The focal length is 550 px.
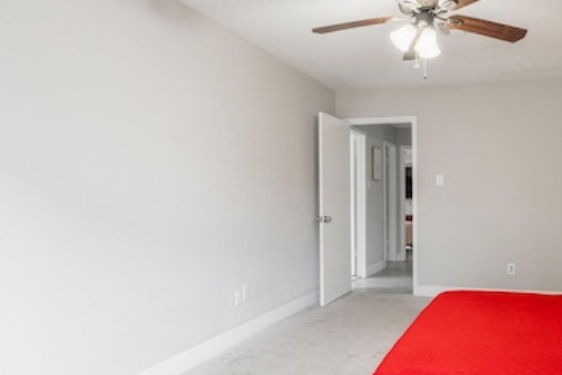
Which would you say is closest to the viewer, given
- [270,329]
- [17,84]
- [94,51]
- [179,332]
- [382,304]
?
[17,84]

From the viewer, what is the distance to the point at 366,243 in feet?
23.8

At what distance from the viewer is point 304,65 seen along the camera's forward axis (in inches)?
196

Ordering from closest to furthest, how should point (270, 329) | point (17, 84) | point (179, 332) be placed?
1. point (17, 84)
2. point (179, 332)
3. point (270, 329)

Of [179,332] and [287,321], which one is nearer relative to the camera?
[179,332]

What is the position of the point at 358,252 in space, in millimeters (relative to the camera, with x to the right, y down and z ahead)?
(1026, 856, 7151)

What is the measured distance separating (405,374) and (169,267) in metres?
1.56

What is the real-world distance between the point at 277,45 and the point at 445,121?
2.22 m

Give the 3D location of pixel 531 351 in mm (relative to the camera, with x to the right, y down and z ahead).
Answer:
(1124, 732, 2375)

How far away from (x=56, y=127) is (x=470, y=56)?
339 centimetres

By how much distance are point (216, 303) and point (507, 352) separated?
1.93 metres

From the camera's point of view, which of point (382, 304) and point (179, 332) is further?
point (382, 304)

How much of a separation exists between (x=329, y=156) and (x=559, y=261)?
8.13 ft

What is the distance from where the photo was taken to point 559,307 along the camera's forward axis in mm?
3236

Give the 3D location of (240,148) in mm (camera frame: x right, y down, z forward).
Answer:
(-292, -271, 4052)

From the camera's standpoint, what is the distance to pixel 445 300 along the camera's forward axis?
3559 millimetres

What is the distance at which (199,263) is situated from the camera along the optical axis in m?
3.48

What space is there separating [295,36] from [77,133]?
6.65 ft

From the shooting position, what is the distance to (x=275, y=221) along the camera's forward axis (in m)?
4.58

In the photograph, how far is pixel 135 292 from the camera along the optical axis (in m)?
2.89

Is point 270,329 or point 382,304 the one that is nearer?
point 270,329

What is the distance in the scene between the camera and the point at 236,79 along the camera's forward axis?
4.04 metres

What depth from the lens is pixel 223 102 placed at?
385 centimetres
